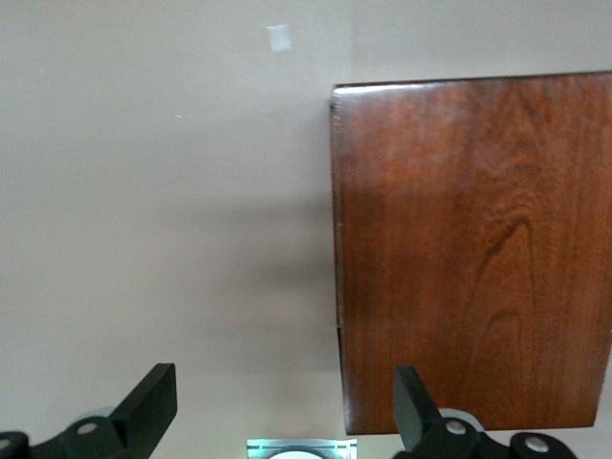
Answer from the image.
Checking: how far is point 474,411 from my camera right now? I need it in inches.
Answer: Around 14.8 inches
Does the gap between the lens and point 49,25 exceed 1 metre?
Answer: No
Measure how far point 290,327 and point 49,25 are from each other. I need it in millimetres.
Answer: Around 523 millimetres
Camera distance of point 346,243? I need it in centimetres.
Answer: Around 32.4 centimetres
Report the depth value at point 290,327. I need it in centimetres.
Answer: Around 58.5 centimetres
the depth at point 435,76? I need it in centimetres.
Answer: Around 47.7 centimetres
